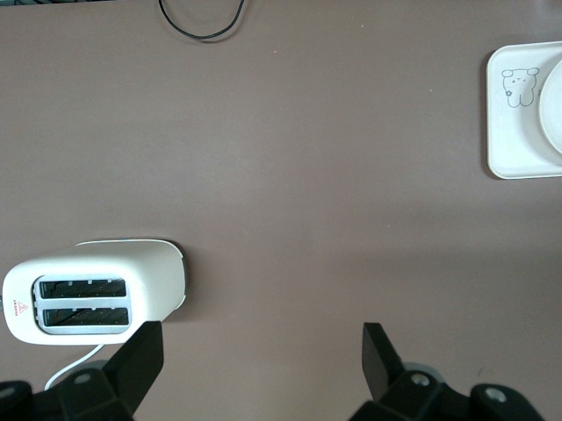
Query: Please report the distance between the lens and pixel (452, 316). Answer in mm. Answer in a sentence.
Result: Along the camera's viewing axis, pixel (452, 316) is 611 mm out.
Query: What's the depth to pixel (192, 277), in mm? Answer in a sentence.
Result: The distance from the camera to pixel (192, 277) comes out to 634 mm.
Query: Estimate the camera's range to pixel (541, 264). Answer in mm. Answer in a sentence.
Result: Seen from the camera, pixel (541, 264) lies at a depth of 594 mm.
